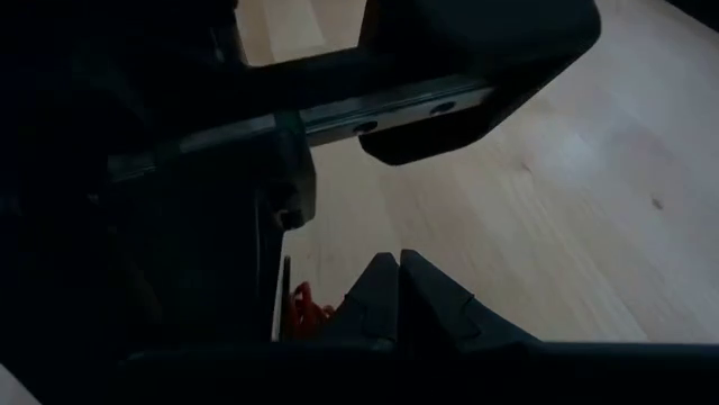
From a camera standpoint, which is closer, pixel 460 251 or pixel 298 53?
pixel 460 251

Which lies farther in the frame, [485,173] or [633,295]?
[485,173]

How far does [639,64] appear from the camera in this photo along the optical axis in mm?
264

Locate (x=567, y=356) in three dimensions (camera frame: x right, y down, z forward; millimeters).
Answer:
(20, 14, 35)

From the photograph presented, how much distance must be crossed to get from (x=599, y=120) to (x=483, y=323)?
0.22m

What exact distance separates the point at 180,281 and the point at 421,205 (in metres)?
0.15

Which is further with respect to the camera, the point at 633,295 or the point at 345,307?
the point at 633,295

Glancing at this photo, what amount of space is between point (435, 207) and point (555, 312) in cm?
7.4

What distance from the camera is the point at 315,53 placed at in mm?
279

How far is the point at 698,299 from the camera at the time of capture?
161 millimetres

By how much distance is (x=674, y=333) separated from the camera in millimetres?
153

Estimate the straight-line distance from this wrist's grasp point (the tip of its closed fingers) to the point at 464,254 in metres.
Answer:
0.08

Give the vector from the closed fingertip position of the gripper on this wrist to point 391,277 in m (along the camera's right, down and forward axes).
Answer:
(-0.004, -0.002, -0.024)

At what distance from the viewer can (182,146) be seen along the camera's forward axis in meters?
0.06

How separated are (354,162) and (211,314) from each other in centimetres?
15.8

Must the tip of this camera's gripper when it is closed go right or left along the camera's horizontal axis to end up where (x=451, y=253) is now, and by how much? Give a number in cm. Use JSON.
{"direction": "right", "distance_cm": 3.3}

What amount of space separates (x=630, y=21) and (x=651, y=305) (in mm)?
257

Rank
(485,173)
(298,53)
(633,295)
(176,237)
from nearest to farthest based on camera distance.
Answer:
(176,237), (633,295), (485,173), (298,53)

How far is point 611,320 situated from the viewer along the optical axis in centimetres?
15.7

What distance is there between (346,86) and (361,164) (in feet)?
0.47

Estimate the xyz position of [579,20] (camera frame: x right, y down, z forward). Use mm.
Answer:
(39, -33, 65)

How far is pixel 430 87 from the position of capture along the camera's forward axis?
0.07 m

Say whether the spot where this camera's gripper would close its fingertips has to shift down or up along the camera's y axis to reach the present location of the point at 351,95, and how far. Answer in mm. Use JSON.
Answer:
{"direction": "up", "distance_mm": 39}

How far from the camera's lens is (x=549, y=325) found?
15.6cm

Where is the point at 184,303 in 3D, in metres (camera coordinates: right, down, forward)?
(-0.030, 0.017, 0.061)

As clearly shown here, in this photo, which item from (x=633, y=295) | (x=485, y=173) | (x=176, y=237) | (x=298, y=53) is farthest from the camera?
(x=298, y=53)

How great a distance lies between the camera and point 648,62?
10.44 inches
